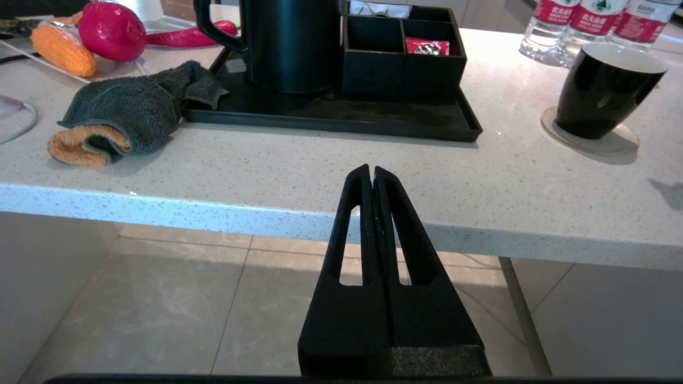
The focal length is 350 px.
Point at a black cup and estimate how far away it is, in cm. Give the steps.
Position in the image: (615, 75)
Edges: (584, 137), (630, 48)
Span in the image = sqrt((630 - 584)**2 + (137 - 48)**2) = 100 px
Physical span ~ 12.1 cm
Depth = focal length * physical span / span in the image = 350 * 12.1 / 100 = 42.4 cm
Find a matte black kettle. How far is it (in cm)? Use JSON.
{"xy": [288, 44], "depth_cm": 42.6}
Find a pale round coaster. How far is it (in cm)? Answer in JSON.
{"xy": [620, 143], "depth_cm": 44.8}
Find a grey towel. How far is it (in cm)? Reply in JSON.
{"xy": [134, 104], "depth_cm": 32.2}
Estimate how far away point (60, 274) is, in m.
1.095
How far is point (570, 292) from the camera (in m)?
0.997
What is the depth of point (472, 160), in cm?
40.0
